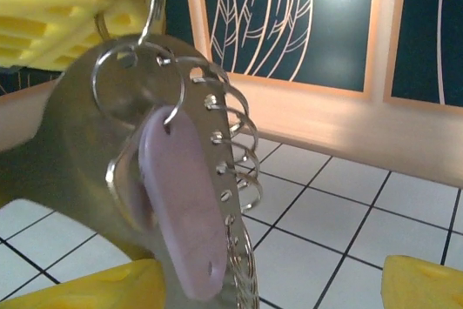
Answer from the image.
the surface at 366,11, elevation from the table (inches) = 9.1
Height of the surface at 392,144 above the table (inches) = 1.3
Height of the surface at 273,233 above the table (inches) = 0.0
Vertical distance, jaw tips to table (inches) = 9.4
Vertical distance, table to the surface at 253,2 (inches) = 9.4
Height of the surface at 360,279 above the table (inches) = 0.0
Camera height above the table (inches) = 12.4
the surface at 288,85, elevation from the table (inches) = 4.1
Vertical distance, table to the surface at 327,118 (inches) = 2.2
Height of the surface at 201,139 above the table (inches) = 10.8
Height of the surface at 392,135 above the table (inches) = 1.9
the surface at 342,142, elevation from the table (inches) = 0.6
